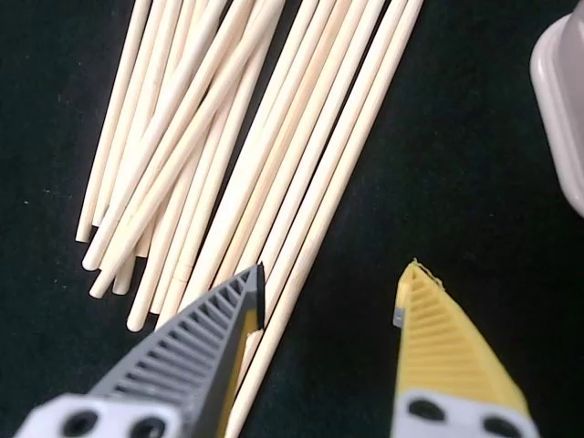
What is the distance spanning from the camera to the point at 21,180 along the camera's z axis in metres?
0.180

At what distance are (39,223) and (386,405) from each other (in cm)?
15.3

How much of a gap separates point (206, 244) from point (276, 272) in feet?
0.094

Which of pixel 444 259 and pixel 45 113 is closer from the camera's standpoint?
pixel 444 259

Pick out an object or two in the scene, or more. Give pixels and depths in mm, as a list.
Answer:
- chopsticks (251, 157): 155 mm

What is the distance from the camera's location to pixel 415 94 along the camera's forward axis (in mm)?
148

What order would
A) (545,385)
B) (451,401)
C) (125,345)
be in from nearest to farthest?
(451,401) → (545,385) → (125,345)

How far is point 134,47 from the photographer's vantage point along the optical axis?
0.173 meters

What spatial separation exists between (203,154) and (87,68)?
6.9cm

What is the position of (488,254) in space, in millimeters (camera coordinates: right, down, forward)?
(67, 13, 135)

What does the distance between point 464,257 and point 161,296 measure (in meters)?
0.112

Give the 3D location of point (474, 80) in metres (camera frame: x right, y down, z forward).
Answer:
(0.066, -0.046, 0.144)

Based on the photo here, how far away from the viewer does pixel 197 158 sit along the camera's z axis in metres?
0.162

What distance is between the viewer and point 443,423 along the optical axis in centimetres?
7.6

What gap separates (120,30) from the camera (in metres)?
0.179

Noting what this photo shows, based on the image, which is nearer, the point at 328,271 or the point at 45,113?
the point at 328,271

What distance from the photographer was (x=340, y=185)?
5.75 inches

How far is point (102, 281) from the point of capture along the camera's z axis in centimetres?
16.1
